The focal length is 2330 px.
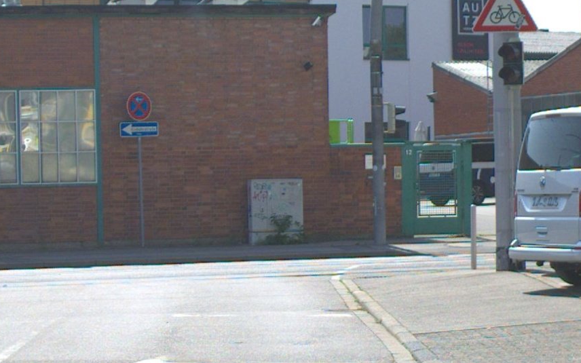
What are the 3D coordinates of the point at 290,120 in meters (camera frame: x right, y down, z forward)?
(0.00, -1.29, 49.77)

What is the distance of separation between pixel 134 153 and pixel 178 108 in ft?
4.37

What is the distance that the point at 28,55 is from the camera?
4856cm

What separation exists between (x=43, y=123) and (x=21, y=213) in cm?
191

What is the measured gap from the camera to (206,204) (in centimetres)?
4938

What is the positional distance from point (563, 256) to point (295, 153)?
25503 mm

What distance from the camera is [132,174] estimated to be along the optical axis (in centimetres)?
4902

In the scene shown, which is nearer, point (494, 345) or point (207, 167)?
point (494, 345)

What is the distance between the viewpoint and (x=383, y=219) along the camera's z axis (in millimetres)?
50230

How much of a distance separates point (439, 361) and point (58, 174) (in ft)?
102

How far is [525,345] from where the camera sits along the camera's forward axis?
1894 cm

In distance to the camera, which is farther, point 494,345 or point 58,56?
point 58,56

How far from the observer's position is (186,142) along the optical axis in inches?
1940

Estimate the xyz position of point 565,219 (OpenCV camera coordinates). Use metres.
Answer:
(2.89, 0.39, 24.54)

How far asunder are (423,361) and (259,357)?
1.40 metres

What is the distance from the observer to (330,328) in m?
22.0

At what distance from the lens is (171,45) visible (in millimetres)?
49179

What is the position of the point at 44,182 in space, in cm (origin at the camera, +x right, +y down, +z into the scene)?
(-515, 2, 4859)

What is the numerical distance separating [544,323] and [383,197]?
96.7 feet

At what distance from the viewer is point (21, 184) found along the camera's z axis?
48.5m
